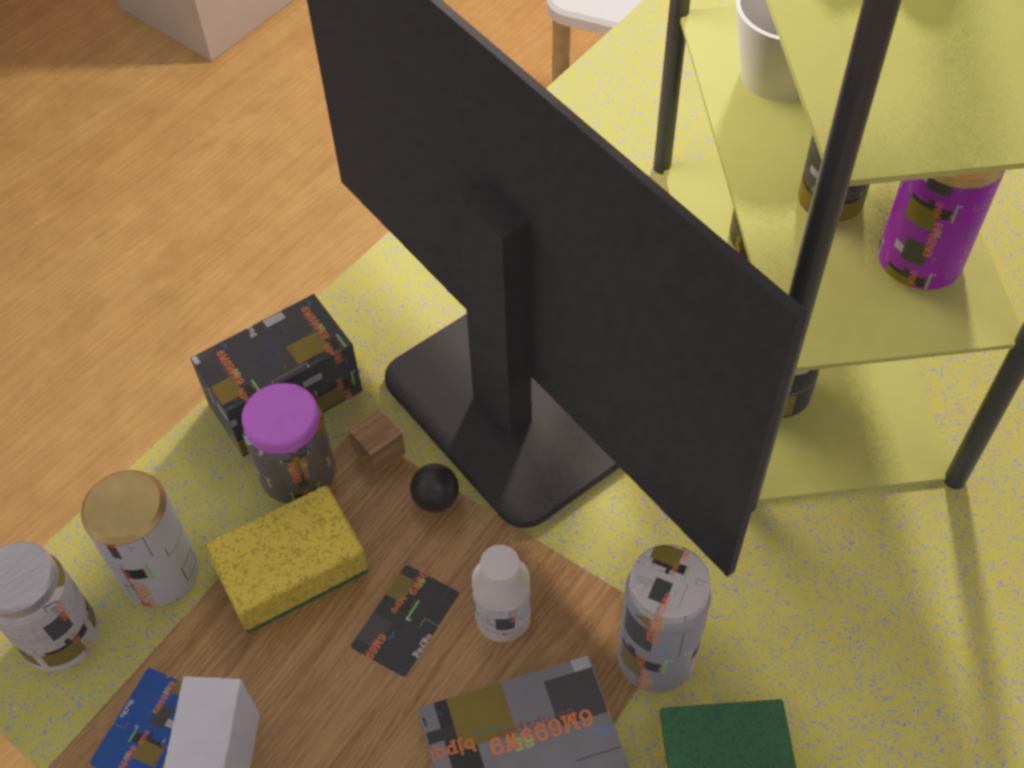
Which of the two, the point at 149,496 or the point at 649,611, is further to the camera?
the point at 149,496

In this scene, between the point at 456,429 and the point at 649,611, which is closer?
the point at 649,611

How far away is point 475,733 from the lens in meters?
0.981

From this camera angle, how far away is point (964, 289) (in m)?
0.979

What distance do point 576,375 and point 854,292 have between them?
22.4 cm

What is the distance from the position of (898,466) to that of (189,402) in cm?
128.2

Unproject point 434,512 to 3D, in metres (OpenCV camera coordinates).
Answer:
(-0.067, 0.111, 1.093)

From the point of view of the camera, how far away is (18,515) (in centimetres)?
195.5

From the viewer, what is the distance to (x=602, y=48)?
4.737 ft

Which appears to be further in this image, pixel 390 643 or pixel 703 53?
pixel 703 53

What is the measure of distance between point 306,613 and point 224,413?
188 millimetres

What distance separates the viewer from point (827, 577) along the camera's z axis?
106.9 centimetres

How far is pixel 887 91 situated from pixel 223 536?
62.2 centimetres

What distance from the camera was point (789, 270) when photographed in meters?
0.994

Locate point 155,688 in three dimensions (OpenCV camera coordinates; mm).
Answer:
(-287, 245, 1023)

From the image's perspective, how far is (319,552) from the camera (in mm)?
1044

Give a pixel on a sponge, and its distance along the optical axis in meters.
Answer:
[287,558], 1.042 meters

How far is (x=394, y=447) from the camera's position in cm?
112.4
